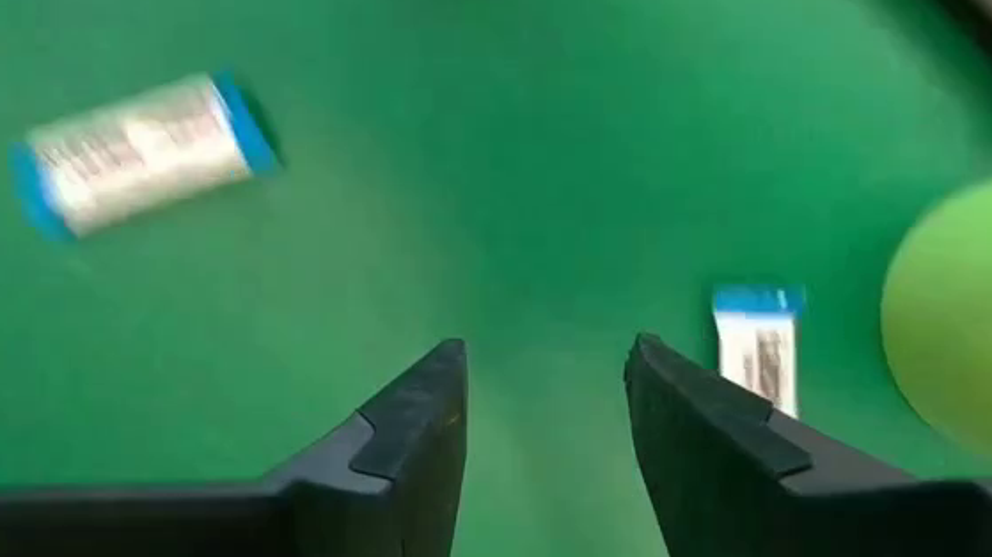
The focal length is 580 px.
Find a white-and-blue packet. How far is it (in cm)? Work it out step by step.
Location: (753, 346)
Edges: (716, 349), (795, 350)
Apparent span = sqrt((795 - 716)^2 + (350 - 349)^2) = 79 px
Real span ≈ 3.0 cm
Depth = focal length * real span / apparent span = 580 * 3.0 / 79 = 22.0 cm
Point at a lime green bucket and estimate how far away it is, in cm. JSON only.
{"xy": [976, 313], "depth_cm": 18.6}
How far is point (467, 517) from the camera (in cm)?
22.3
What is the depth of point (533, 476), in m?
0.22
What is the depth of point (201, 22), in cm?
22.2
